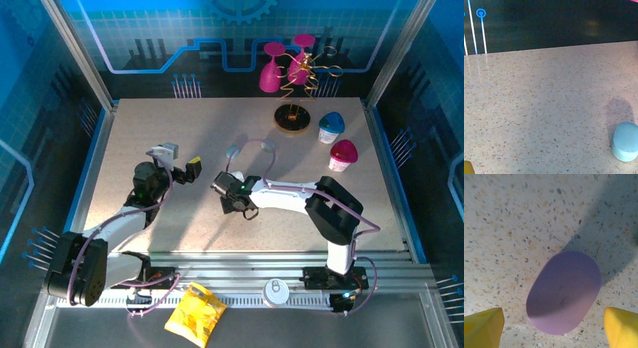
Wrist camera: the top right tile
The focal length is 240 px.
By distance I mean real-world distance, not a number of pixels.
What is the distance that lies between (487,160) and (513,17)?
0.988 feet

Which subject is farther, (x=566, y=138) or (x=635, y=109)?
(x=635, y=109)

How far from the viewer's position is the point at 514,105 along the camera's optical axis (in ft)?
1.287

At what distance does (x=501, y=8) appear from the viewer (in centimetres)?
48.1

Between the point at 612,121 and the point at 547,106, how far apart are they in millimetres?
110

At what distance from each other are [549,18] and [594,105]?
23.1 centimetres

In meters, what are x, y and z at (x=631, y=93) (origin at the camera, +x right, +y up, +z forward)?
(0.155, -0.012, 0.434)

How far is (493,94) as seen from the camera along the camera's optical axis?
1.355 ft

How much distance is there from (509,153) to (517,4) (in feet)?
0.995

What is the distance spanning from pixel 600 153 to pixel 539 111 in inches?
4.77

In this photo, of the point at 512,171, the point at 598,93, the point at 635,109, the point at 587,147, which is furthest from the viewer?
the point at 598,93

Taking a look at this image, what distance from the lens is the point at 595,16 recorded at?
1.808 feet

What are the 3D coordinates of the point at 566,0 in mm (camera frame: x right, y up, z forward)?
(35, 186, 509)

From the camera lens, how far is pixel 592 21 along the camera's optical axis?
0.556 m

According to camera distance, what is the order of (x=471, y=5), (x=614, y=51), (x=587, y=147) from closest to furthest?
(x=587, y=147) < (x=471, y=5) < (x=614, y=51)

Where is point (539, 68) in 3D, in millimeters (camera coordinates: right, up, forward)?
(-23, 36, 484)

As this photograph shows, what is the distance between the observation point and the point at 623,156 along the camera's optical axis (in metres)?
0.299

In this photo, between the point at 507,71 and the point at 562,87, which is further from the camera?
the point at 507,71

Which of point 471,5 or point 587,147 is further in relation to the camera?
point 471,5

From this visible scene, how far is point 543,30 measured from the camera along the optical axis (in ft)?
1.753

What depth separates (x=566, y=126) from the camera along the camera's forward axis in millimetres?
359

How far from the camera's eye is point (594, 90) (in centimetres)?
43.7

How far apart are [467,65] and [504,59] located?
0.235ft
